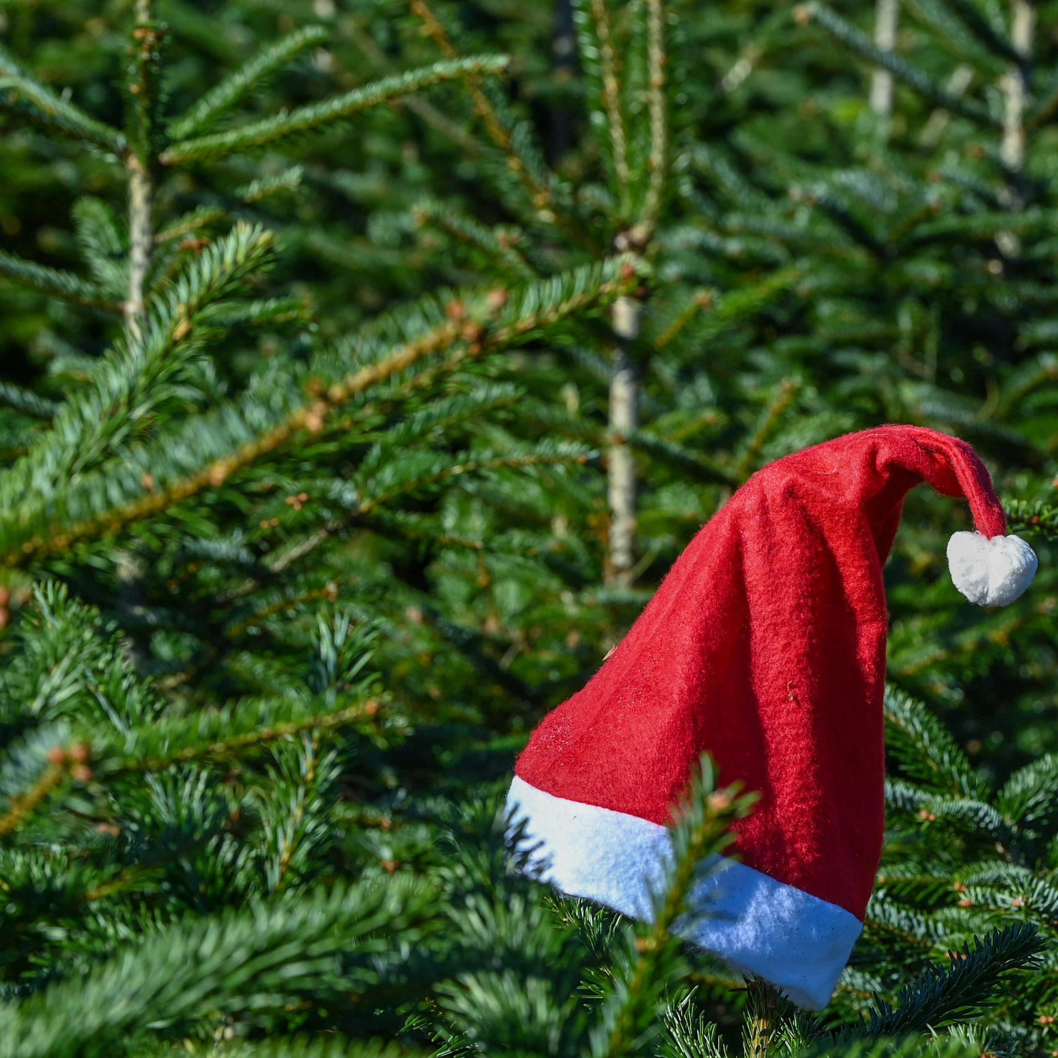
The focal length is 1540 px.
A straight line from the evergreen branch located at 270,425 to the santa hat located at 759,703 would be 16.9 inches long.
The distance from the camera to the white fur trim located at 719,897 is 40.5 inches.
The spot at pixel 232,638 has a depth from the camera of 65.2 inches.
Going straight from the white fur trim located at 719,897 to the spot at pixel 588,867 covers 4.3 inches.
